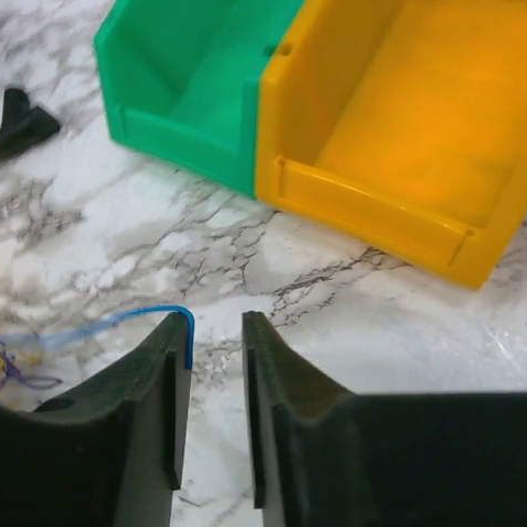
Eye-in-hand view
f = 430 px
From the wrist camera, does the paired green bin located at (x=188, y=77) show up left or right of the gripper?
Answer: Hmm, left.
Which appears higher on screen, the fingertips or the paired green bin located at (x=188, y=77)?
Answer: In the photo, the paired green bin located at (x=188, y=77) appears higher than the fingertips.
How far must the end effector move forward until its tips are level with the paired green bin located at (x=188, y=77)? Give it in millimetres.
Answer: Around 224 millimetres to go.
